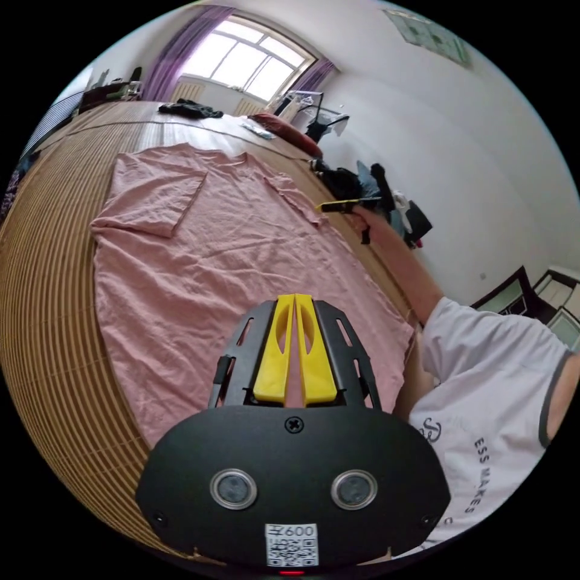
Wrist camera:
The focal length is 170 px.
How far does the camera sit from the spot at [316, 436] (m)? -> 0.043 m
